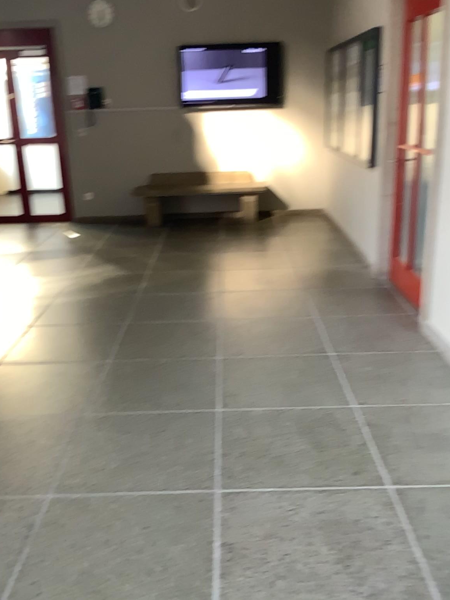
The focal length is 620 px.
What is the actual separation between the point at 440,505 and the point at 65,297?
3.41m

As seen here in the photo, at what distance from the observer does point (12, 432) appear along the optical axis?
118 inches

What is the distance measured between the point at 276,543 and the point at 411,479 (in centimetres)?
68

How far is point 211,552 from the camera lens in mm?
2168

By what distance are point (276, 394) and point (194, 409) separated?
0.45m

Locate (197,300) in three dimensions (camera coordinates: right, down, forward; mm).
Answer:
(-213, 7, 4783)

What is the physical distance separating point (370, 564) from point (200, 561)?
573 mm

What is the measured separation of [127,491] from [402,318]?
2562mm

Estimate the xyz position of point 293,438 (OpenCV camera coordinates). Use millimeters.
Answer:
(318, 639, 2870)

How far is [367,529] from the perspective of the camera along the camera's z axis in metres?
2.26

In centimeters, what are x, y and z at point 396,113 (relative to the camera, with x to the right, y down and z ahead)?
(132, -144, 479)

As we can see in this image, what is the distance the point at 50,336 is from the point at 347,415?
2.14 metres

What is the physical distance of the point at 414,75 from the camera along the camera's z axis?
4.47 m

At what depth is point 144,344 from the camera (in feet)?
13.1

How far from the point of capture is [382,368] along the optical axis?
3.57m

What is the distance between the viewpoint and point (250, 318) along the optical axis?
4.40m

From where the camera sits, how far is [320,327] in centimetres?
421

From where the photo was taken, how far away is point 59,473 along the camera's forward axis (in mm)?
2651
